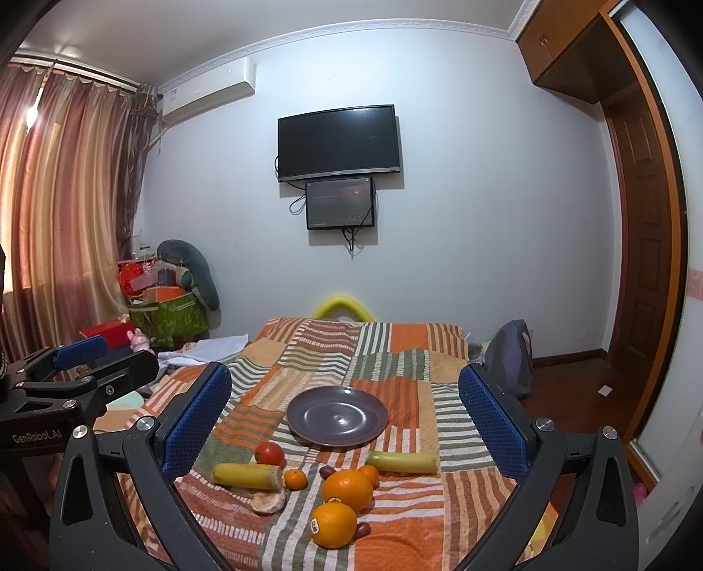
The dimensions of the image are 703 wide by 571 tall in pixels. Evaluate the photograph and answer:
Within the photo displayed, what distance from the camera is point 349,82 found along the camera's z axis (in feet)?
4.522

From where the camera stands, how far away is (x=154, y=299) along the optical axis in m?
1.388

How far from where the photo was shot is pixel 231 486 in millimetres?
300

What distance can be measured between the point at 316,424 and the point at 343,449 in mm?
81

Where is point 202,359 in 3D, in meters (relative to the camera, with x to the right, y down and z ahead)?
(-0.523, 0.252, 0.890)

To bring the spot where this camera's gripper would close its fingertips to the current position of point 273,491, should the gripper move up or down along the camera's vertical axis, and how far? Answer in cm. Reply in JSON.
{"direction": "down", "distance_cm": 23.6}

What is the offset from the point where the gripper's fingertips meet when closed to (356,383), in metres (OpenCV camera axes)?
(0.028, 0.187, 0.504)

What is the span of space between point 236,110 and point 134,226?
4.124 feet

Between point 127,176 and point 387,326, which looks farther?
point 127,176

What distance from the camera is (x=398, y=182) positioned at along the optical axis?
4.837 ft

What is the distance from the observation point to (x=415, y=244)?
1.531 meters

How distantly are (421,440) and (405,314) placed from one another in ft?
4.068

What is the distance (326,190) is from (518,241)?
1208 mm

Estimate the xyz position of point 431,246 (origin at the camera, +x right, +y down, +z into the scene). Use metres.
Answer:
(0.508, -0.259, 1.517)

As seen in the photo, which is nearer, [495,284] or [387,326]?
[387,326]

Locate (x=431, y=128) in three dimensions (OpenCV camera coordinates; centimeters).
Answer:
(52.5, -97.7, 136.8)

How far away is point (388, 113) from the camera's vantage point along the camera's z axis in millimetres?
1329

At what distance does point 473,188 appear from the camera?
1400 millimetres

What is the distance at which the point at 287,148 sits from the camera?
4.803 feet

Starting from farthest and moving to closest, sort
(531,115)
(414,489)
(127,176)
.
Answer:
(127,176)
(531,115)
(414,489)

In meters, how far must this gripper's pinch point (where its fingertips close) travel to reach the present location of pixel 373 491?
0.319

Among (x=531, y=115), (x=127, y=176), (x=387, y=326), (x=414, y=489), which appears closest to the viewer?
(x=414, y=489)

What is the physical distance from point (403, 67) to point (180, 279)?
2.045 metres

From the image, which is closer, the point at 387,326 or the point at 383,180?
the point at 387,326

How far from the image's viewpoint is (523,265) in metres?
1.429

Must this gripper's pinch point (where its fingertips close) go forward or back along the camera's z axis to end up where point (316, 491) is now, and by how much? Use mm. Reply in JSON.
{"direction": "forward", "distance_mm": 183}

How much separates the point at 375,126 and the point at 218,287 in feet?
4.903
